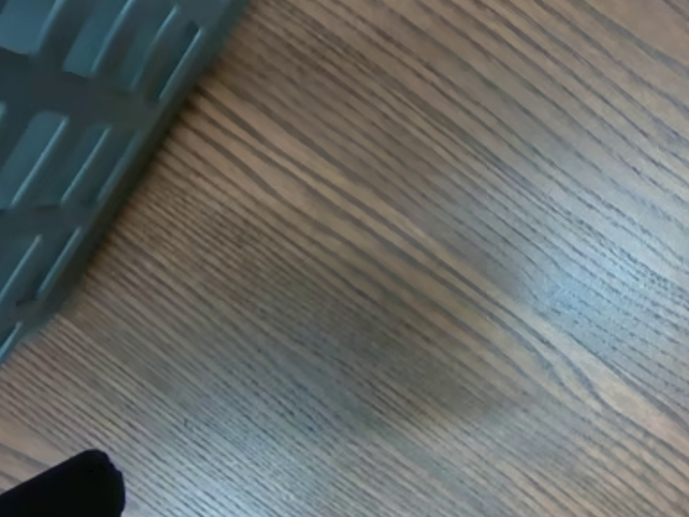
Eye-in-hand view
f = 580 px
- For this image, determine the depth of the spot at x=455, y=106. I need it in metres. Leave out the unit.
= 0.220
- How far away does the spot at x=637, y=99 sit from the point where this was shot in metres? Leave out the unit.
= 0.209
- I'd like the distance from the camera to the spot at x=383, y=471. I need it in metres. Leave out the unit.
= 0.234
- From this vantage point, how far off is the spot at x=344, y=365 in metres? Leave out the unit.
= 0.233
